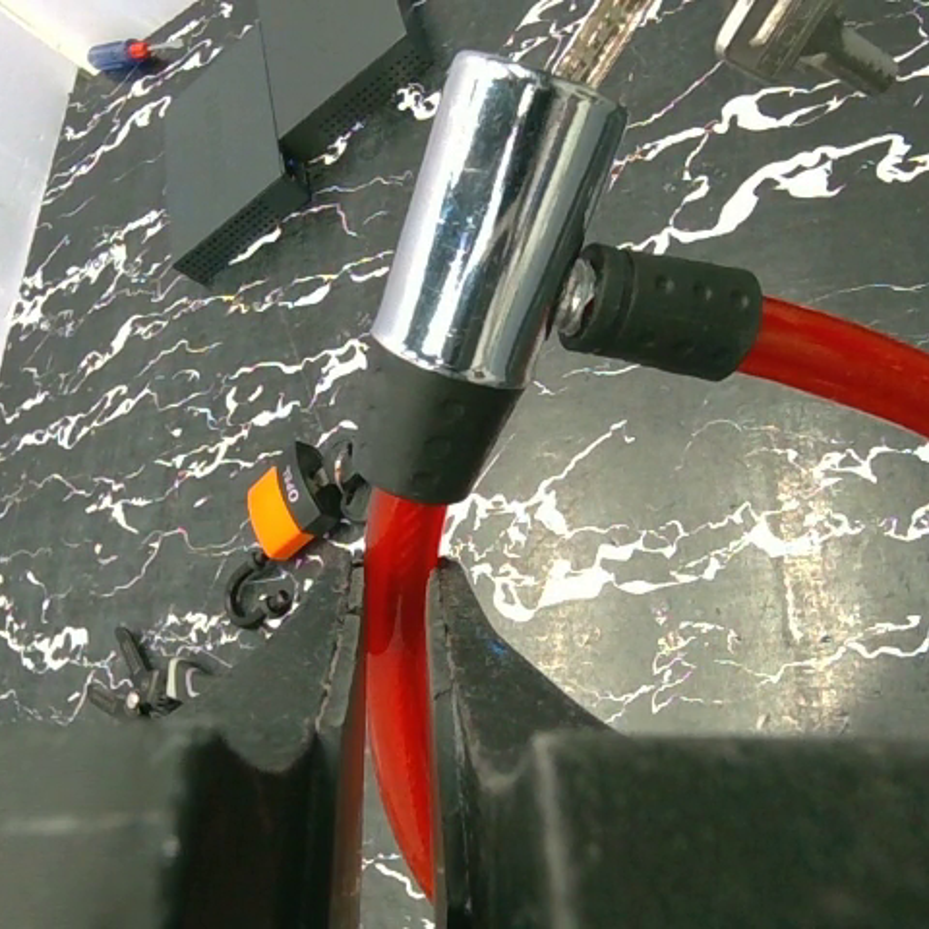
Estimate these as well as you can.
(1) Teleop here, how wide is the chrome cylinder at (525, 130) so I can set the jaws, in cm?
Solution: about 2.3 centimetres
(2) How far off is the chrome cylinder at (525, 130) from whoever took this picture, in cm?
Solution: about 10.1 centimetres
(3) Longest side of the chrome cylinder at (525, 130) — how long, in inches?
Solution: about 1.5 inches
